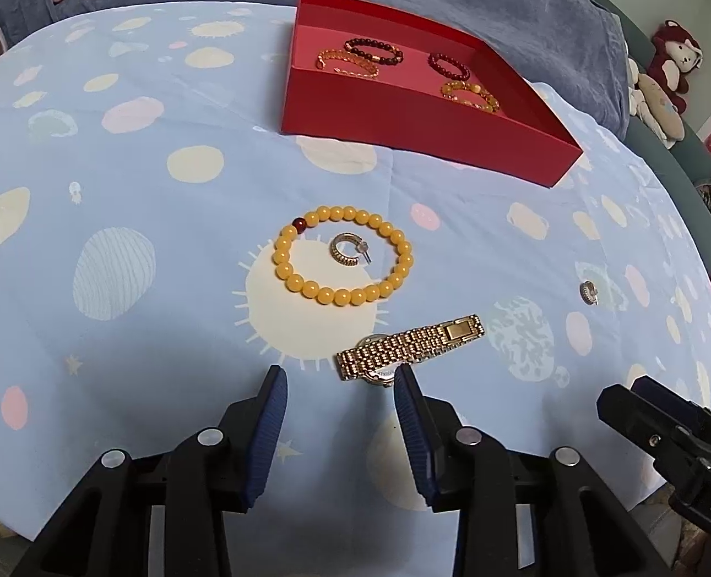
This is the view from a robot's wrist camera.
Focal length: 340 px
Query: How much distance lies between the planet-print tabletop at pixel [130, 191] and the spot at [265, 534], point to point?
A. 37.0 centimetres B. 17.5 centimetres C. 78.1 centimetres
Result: B. 17.5 centimetres
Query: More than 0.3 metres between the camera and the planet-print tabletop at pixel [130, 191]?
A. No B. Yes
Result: A. No
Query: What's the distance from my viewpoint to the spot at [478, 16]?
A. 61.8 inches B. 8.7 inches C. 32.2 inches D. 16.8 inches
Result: C. 32.2 inches
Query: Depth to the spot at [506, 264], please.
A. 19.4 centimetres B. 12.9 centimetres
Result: A. 19.4 centimetres
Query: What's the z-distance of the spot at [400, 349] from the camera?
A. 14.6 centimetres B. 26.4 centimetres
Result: A. 14.6 centimetres
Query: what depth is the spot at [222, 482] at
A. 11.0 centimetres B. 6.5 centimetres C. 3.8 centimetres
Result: B. 6.5 centimetres
